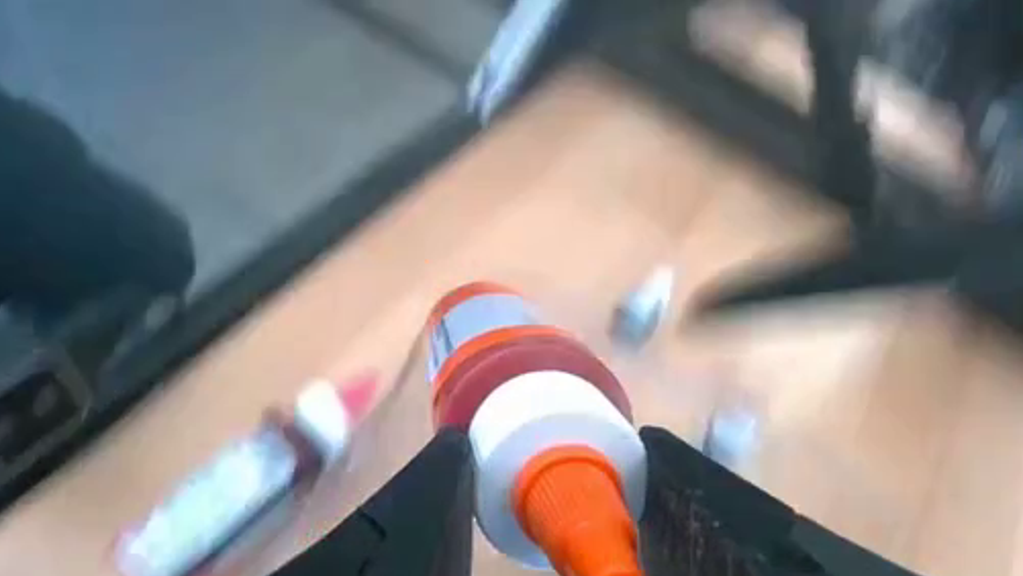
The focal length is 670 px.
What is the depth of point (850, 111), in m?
0.410
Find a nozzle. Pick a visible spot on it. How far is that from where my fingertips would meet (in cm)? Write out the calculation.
Where the fingertips would meet: pixel (554, 477), depth ≈ 10.9 cm
Nozzle: pixel (568, 505), depth ≈ 8.7 cm
Ahead = object depth - fingertip depth = 8.7 - 10.9 = -2.2 cm
Right of the fingertips ≈ 0.0 cm
Down from the fingertips ≈ 0.0 cm
Straight-line distance = √(ahead² + right² + down²) = √((-2.2)² + 0.0² + 0.0²) = 2.2 cm
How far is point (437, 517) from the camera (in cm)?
7.5
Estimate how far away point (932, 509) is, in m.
0.344
